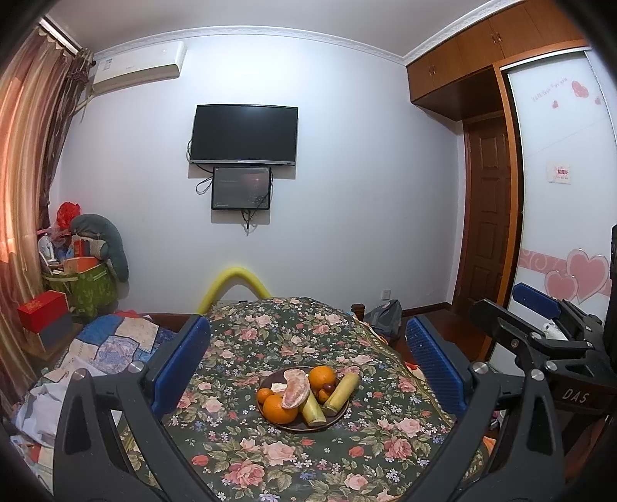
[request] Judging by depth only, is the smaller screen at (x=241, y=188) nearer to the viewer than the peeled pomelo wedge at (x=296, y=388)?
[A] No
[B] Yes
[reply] [A] No
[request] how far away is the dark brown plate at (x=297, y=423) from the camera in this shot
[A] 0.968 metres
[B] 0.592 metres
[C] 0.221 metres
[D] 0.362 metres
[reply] [D] 0.362 metres
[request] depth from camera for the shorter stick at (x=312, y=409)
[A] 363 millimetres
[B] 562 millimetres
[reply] [A] 363 millimetres
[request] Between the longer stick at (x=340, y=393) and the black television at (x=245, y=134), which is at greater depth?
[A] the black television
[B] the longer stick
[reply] [A] the black television
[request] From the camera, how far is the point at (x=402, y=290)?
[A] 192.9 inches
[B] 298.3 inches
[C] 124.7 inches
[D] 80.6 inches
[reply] [D] 80.6 inches
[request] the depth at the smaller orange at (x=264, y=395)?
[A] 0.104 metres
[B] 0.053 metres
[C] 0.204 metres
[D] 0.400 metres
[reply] [D] 0.400 metres
